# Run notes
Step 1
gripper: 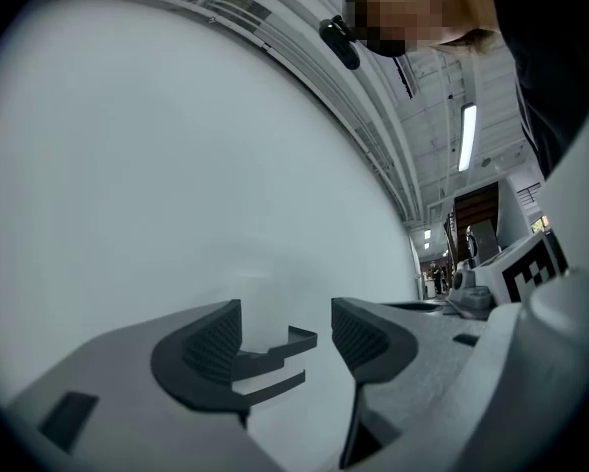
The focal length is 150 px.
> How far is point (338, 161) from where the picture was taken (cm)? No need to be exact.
Maybe 87 cm.
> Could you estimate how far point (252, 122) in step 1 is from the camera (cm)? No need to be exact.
Estimated at 43 cm.
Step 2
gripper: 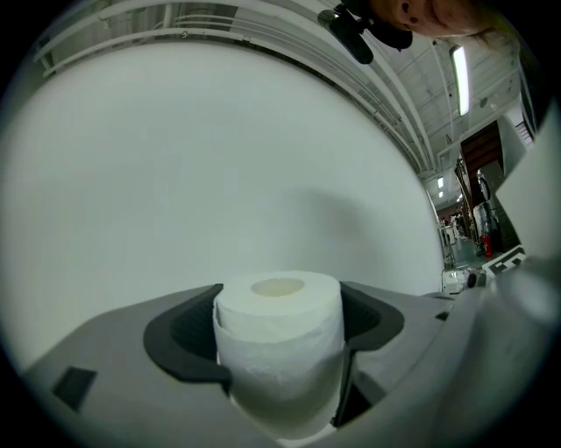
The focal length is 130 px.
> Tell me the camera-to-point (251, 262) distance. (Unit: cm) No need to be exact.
Somewhere near 17 cm.
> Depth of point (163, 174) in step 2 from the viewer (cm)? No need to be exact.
It's roughly 15 cm from the lens.
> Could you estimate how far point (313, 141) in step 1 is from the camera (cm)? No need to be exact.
Estimated at 71 cm.
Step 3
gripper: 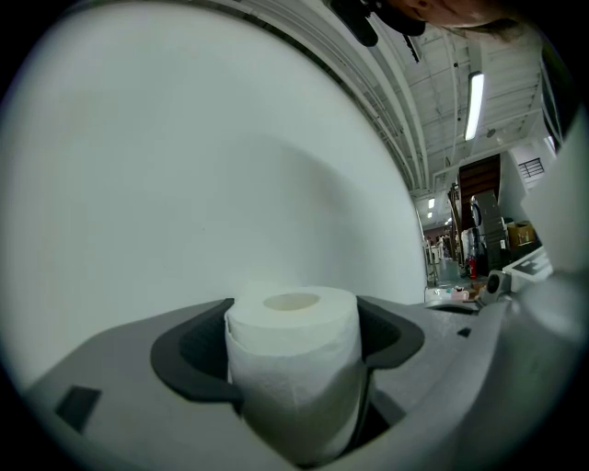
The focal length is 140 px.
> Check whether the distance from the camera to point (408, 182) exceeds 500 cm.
no
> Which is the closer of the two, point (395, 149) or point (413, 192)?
That's point (395, 149).
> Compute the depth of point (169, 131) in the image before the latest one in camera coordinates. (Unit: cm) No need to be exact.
Somewhere near 17 cm.
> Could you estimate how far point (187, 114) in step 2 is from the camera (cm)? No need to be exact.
It's roughly 19 cm from the lens.
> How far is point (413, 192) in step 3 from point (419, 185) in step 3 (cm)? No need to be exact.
About 21 cm apart.
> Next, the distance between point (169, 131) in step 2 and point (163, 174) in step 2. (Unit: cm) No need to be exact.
The distance is about 10 cm.
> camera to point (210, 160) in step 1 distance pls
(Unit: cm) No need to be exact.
About 29 cm from the camera.
